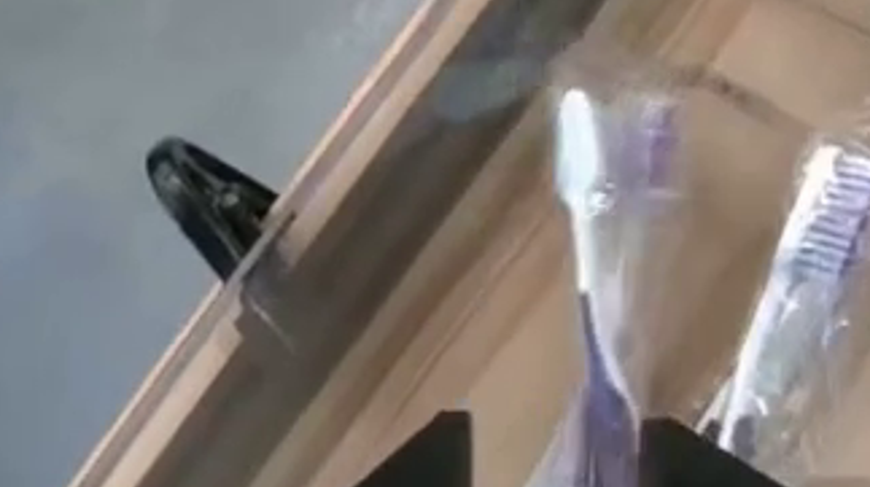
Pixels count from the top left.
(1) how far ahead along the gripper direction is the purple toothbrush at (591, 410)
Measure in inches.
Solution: 3.6 in
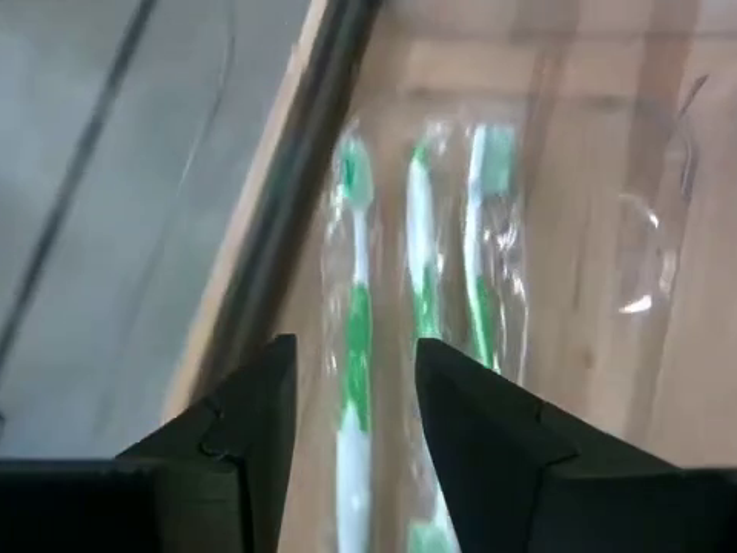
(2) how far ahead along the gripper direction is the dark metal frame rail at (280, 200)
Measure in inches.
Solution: 5.3 in
